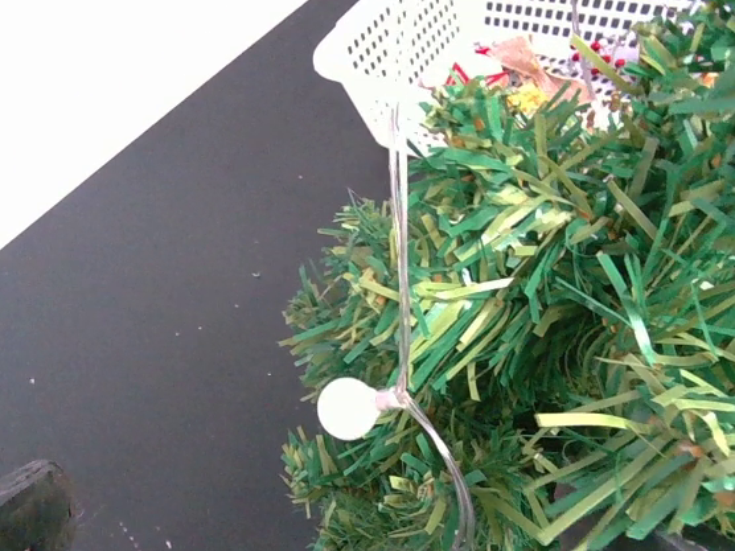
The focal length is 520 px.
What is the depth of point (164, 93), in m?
0.62
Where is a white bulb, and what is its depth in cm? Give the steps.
Pixel: (348, 403)
Edges: (332, 435), (362, 382)
Span in the image = √((362 - 332)² + (435 - 382)²) = 61 px
True span ≈ 1.4 cm
Distance = focal length · true span / span in the image = 520 · 1.4 / 61 = 11.9 cm
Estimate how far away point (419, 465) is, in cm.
12.9
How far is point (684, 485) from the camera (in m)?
0.07
